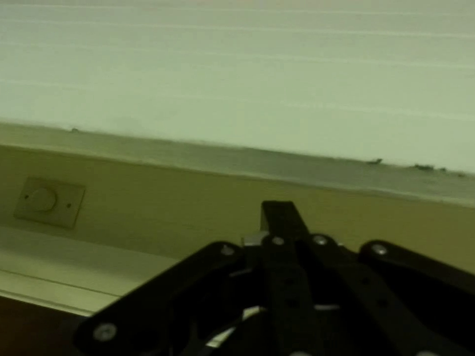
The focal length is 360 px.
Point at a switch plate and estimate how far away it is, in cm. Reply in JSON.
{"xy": [60, 216], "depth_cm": 57.0}
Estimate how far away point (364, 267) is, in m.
0.10
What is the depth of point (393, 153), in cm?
15.8
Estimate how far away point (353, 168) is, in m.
0.15
